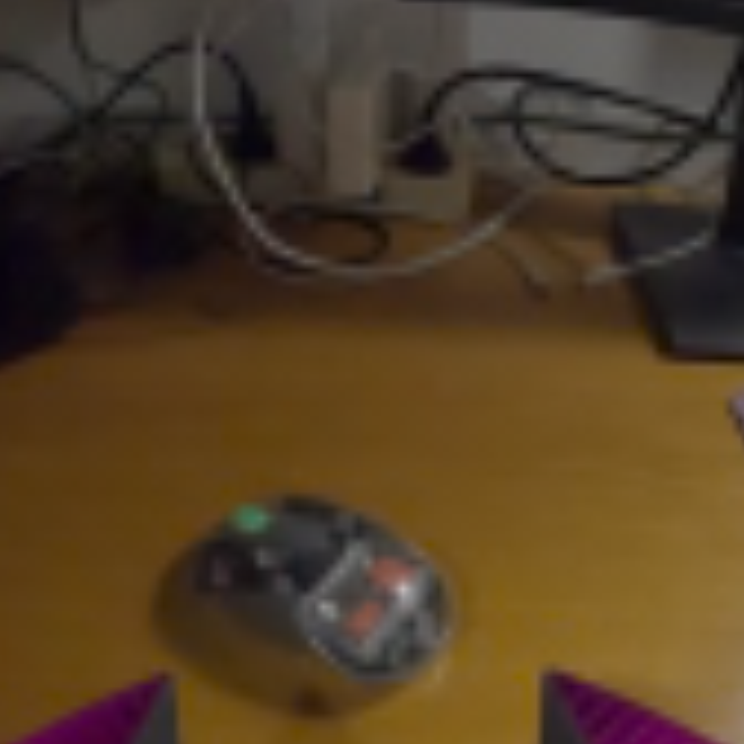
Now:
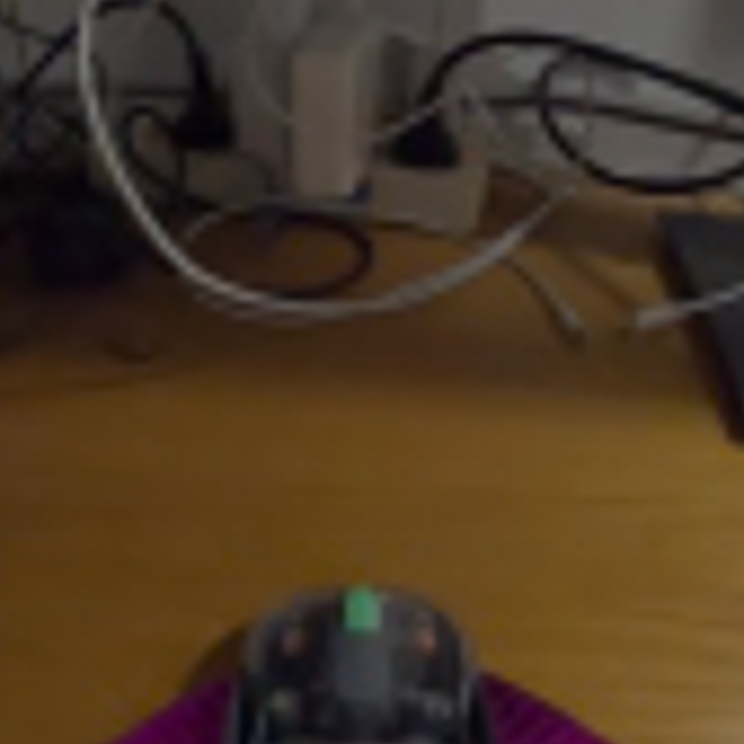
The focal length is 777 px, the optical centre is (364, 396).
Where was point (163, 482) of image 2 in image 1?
[250, 389]
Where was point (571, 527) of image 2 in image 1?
[538, 408]
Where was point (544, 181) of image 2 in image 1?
[518, 181]
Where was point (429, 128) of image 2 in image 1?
[428, 143]
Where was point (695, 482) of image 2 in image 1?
[629, 382]
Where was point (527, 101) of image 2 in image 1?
[504, 119]
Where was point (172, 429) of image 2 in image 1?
[252, 356]
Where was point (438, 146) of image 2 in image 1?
[435, 156]
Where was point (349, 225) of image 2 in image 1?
[368, 219]
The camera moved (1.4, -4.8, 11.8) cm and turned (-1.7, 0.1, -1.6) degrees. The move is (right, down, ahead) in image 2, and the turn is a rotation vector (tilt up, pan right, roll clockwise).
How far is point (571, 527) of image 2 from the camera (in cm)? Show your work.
Same point in image 1: (538, 408)
Lens distortion: small
Corrected for the turn = (538, 408) rotated by (1.7, -0.1, 1.6) degrees = (536, 390)
Disparity in y = 390 - 527 = -137 px
Pixels from centre = 390 - 396 = -6 px
Depth = (focal length × move down - pixels from centre × move ahead) / disparity = (777 × (-4.8) - (-6) × 11.8) / (-137) = (-3729.6 - (-70.8)) / (-137) = -3658.8 / (-137) = 26.7 cm
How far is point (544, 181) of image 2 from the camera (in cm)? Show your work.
Same point in image 1: (518, 181)
Lens distortion: too large to triangulate
Depth ≈ 46.5 cm
